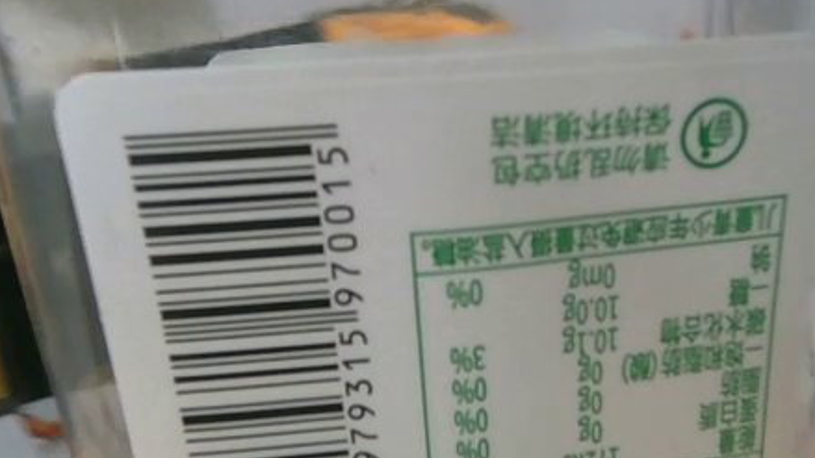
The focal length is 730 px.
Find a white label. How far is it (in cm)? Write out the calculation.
Location: (457, 321)
Endpoints: (113, 369), (807, 354)
Size in pixels = √((807 − 113)² + (369 − 354)²) = 694 px
Physical size ≈ 5.3 cm
Distance from the camera = focal length × physical size / size in pixels = 730 × 5.3 / 694 = 5.6 cm
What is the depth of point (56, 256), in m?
0.05
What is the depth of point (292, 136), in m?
0.05
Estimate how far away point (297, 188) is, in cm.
4.9
